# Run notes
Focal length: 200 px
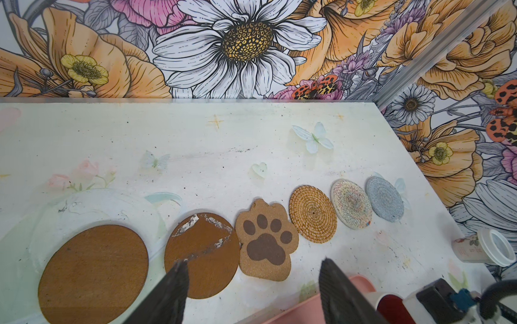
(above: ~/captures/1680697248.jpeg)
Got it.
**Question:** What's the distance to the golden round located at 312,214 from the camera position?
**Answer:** Around 403 mm

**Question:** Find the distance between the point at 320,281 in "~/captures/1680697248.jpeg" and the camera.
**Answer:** Around 101 mm

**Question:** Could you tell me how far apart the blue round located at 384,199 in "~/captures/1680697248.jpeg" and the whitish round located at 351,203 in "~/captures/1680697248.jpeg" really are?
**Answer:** Around 108 mm

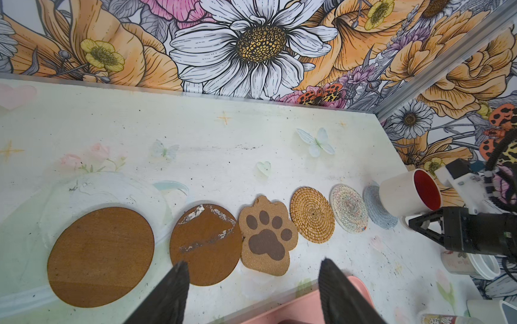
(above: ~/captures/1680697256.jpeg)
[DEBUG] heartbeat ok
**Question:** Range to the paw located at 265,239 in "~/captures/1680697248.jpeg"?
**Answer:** Around 345 mm

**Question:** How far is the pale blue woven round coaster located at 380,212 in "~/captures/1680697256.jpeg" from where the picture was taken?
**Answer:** Around 500 mm

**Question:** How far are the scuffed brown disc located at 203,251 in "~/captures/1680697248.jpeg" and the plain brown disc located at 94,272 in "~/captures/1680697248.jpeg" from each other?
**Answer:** Around 132 mm

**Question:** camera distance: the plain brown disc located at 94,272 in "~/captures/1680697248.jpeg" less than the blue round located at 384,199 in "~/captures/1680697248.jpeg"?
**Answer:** Yes

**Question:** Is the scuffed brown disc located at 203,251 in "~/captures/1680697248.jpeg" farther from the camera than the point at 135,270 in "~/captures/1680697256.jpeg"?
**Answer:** Yes

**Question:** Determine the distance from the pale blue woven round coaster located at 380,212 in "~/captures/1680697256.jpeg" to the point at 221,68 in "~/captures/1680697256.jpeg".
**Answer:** Around 489 mm

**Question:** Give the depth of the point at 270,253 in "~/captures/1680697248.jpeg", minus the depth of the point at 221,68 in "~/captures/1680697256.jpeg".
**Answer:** -96 mm

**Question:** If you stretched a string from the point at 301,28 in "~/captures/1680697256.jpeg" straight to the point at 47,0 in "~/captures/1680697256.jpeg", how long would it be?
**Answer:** Around 402 mm

